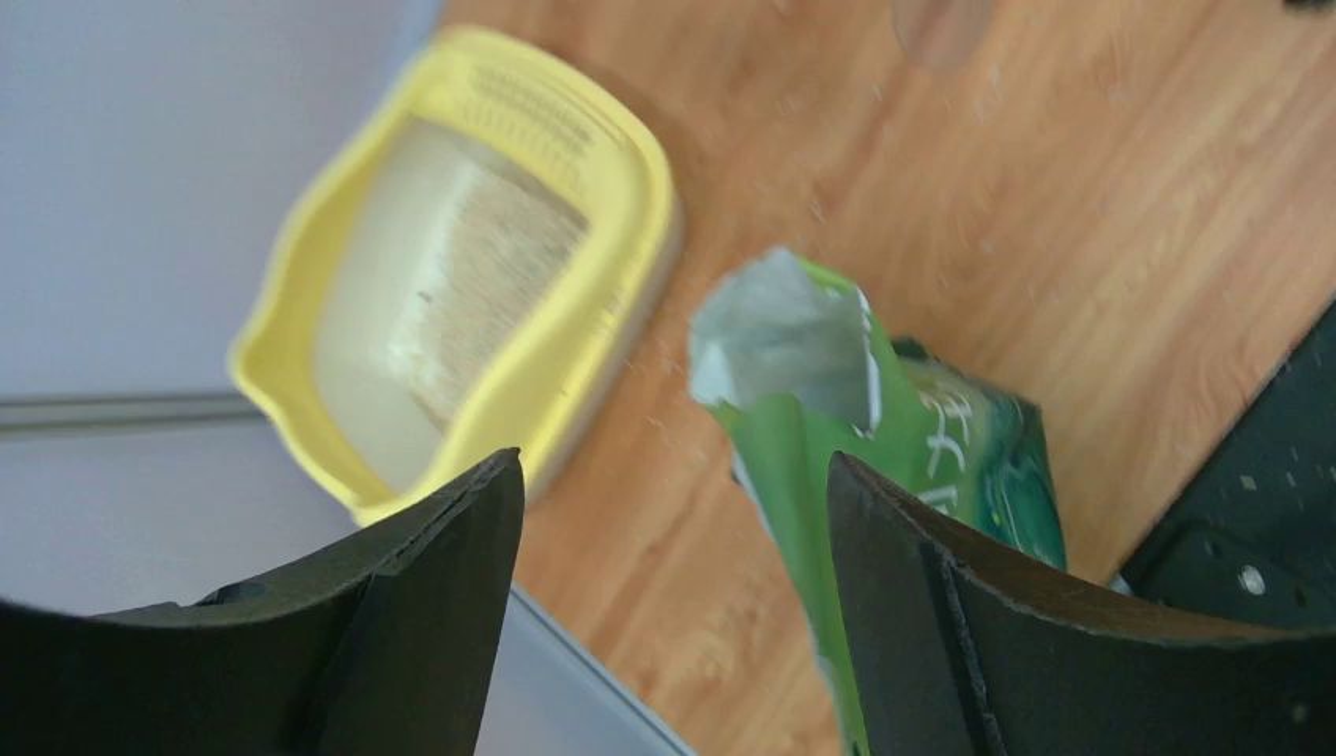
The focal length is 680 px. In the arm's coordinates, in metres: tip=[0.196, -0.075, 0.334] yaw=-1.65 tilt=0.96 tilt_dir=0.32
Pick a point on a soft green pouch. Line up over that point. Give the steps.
Soft green pouch: pixel (813, 334)
Where the gripper would land: (772, 439)
Offset right in the image ≈ -0.011 m (measured in the arm's xy plane; from this camera angle, the point appears right of the landing spot)
Offset up in the image ≈ 0.033 m
Image right, in the arm's axes = (cos(yaw), sin(yaw)) = (cos(-1.65), sin(-1.65)) = (-0.079, -0.997)
Image up, in the arm's axes = (-sin(yaw), cos(yaw)) = (0.997, -0.079)
Move = offset right × image right + offset up × image up = -0.011 × (-0.079, -0.997) + 0.033 × (0.997, -0.079) = (0.034, 0.008) m
Goal = tip + move = (0.196, -0.075) + (0.034, 0.008) = (0.230, -0.067) m
Distance to move = √(0.034² + 0.008²) = 0.035 m
Lined up before moving (within 0.02 m)? 0.035 ≥ 0.02, so no
